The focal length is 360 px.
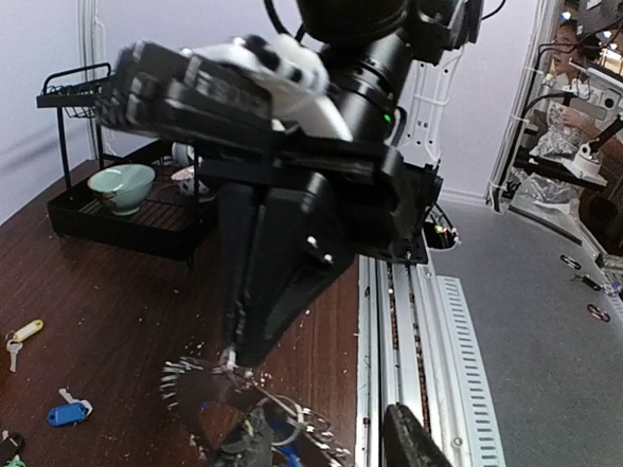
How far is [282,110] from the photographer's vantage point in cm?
12.0

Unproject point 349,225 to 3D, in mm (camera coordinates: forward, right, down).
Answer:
(166, 18, -4)

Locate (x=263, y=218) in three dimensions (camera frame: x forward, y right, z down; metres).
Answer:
(0.143, -0.019, -0.006)

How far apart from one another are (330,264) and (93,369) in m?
0.34

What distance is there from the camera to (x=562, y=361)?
39.2 centimetres

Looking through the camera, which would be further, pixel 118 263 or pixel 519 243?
pixel 519 243

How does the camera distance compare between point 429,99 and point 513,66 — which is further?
point 513,66

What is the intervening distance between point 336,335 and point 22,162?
0.72 meters

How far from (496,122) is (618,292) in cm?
45.4

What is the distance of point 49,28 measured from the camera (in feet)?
1.81

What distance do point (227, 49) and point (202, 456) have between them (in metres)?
0.33

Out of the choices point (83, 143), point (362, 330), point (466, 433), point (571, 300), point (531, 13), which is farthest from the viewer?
point (83, 143)

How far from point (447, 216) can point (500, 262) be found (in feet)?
0.52

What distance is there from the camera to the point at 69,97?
1.295 feet

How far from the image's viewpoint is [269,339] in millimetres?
157

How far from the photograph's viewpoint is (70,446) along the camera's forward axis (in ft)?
0.83

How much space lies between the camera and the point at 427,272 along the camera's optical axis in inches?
21.22

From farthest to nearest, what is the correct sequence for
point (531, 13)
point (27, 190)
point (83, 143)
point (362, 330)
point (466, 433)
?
point (83, 143), point (27, 190), point (531, 13), point (362, 330), point (466, 433)

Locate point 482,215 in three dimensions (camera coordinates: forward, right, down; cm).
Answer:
(72.6, 37.7, -4.1)

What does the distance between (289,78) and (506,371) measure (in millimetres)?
436

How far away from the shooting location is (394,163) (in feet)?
0.44

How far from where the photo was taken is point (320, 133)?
143mm

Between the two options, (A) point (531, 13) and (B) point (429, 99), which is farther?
(A) point (531, 13)
